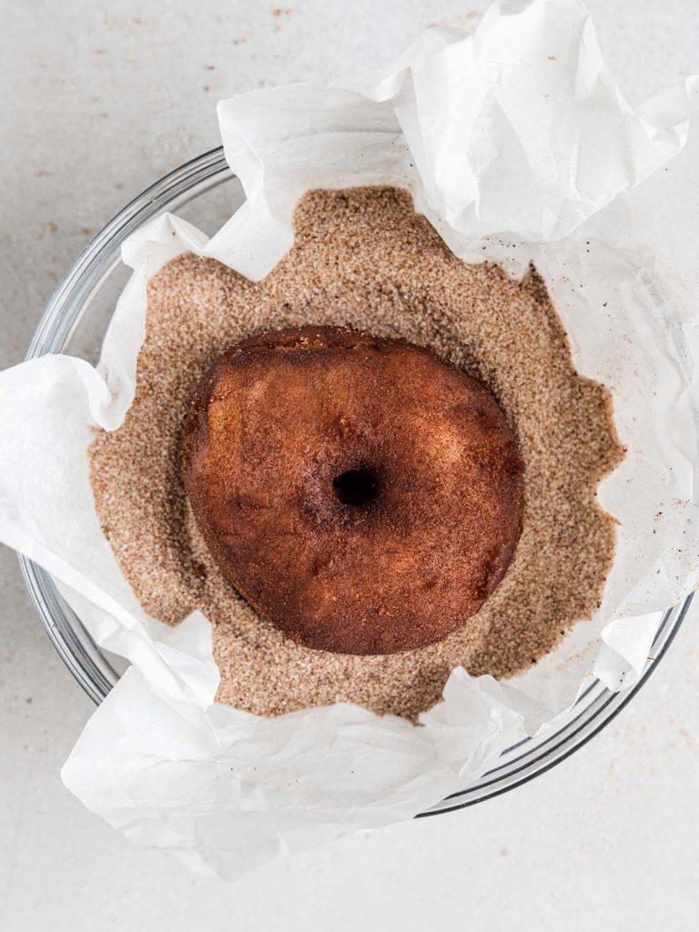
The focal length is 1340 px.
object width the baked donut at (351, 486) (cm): 9.0
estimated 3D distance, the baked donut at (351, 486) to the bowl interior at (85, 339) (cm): 8.6
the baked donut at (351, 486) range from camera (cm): 34.5
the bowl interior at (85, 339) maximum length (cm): 18.6
